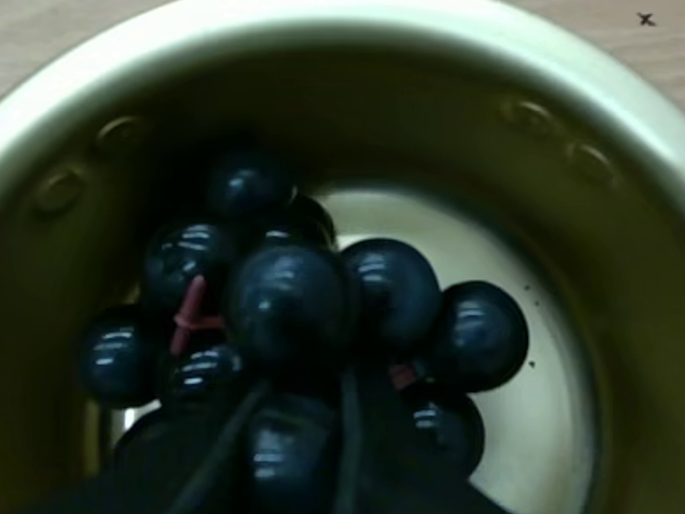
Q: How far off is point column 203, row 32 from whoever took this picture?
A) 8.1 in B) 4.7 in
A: B
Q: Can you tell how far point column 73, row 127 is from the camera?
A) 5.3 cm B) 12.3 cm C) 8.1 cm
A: B
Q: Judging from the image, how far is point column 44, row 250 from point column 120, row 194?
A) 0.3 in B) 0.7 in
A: B
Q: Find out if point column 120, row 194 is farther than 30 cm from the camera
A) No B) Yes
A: A
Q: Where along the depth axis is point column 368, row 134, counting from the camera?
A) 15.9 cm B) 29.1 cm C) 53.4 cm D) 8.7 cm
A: A
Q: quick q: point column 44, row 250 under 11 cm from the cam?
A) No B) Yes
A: A
